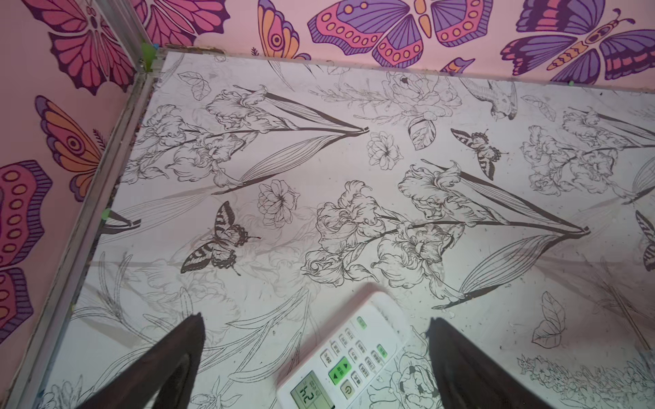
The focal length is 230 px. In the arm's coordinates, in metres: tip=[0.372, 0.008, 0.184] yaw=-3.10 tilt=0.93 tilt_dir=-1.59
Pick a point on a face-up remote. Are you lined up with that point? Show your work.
Face-up remote: pixel (342, 365)
Where the gripper would land, going straight down: (298, 326)
Offset right in the picture ≈ 0.044 m
Offset up in the picture ≈ -0.033 m
Picture right, in the arm's axes = (cos(yaw), sin(yaw)) = (cos(-3.10), sin(-3.10)) = (-0.999, -0.042)
Picture up, in the arm's axes = (-sin(yaw), cos(yaw)) = (0.042, -0.999)
Move = offset right × picture right + offset up × picture up = 0.044 × (-0.999, -0.042) + (-0.033) × (0.042, -0.999) = (-0.045, 0.031) m
New position = tip + move = (0.372, 0.008) + (-0.045, 0.031) = (0.327, 0.039) m
Distance to move = √((-0.045)² + 0.031²) = 0.055 m
Lined up (within 0.02 m)? 0.055 ≥ 0.02, so no
